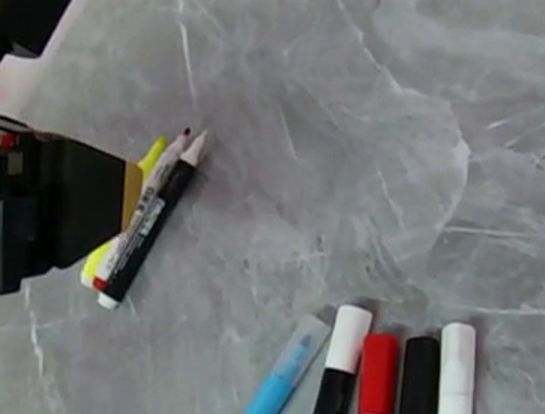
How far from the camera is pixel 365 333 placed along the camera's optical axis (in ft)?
0.982

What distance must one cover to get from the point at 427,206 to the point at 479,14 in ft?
0.442

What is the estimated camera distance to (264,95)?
439 mm

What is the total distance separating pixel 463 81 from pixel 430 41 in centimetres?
4.4

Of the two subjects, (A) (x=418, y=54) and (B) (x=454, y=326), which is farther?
(A) (x=418, y=54)

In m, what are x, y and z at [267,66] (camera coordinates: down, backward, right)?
(-0.102, -0.453, -0.004)

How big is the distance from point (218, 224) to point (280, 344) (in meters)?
0.102

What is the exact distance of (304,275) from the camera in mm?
345

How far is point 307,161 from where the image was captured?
385 mm

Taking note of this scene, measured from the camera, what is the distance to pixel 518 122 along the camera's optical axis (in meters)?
0.311

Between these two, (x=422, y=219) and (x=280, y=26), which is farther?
(x=280, y=26)

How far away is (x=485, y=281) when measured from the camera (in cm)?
28.2

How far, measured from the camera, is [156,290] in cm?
41.0

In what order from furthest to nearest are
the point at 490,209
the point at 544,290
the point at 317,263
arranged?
the point at 317,263, the point at 490,209, the point at 544,290

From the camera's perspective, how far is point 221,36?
50.9 centimetres

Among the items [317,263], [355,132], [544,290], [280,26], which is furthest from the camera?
[280,26]

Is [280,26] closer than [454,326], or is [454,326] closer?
[454,326]

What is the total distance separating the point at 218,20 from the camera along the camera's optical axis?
525 mm

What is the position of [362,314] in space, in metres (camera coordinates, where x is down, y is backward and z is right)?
(0.051, -0.302, 0.043)

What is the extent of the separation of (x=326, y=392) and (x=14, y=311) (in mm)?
331

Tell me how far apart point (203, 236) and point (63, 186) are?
0.478 ft

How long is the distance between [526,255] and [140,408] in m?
0.242

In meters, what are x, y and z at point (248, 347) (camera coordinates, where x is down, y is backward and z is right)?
(0.077, -0.344, -0.013)
